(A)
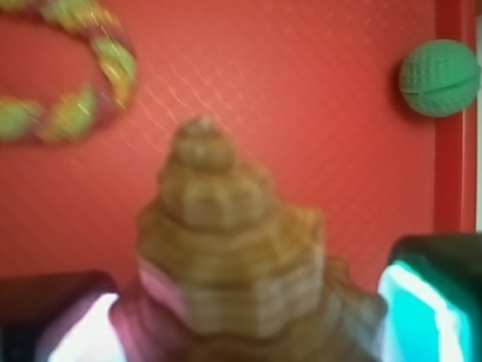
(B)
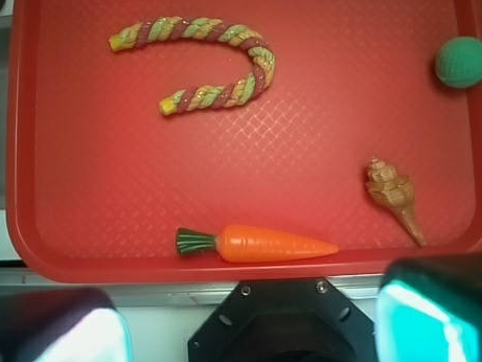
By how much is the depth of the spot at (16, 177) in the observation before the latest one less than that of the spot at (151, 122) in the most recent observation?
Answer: 11 centimeters
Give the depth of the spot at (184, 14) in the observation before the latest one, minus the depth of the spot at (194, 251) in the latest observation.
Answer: -8 centimeters
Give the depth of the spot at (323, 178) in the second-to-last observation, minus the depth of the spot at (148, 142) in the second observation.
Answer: -8 centimeters
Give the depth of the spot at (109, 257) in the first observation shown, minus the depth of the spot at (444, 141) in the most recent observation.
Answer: -9 centimeters
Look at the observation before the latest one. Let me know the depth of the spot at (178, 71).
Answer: 20 centimeters
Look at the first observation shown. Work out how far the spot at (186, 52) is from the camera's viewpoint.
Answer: 20 centimeters
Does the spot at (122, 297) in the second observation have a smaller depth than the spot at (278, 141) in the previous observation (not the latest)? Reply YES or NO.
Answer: NO
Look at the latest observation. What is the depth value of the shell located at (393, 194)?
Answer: 26 centimeters
